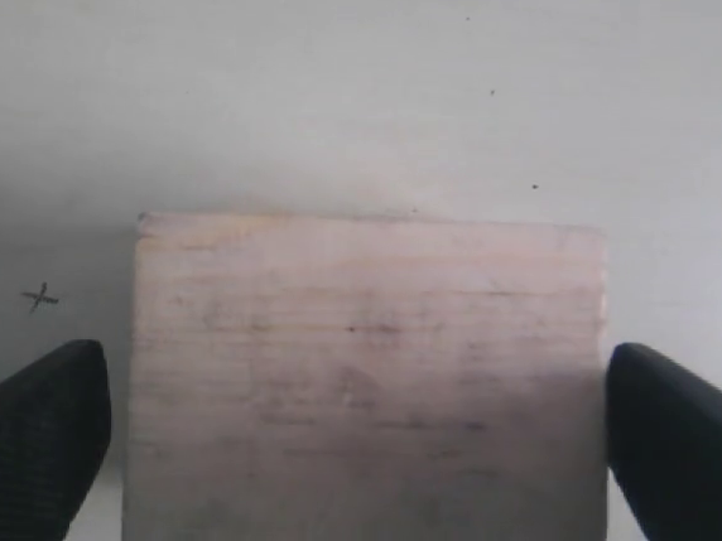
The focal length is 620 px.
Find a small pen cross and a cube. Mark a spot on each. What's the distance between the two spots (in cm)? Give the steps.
Small pen cross: at (41, 299), depth ≈ 17.7 cm
Cube: at (370, 366), depth ≈ 10.5 cm
Difference in the image plane ≈ 9.1 cm
Depth difference = 17.7 - 10.5 = 7.2 cm
Total distance = √(difference in the image plane² + depth difference²) = √(9.1² + 7.2²) = 11.6 cm
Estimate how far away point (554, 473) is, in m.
0.106
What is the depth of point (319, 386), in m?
0.104
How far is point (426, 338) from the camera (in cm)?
10.6
